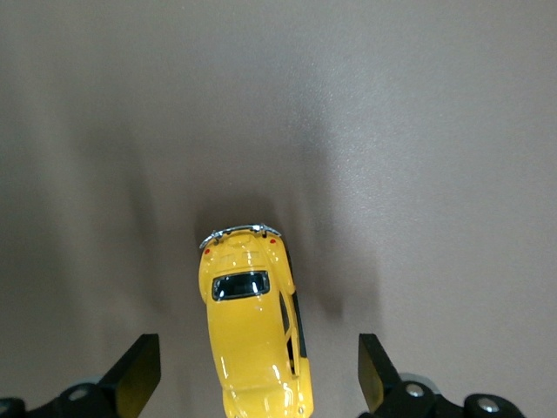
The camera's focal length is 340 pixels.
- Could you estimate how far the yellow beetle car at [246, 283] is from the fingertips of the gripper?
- About 1.5 in
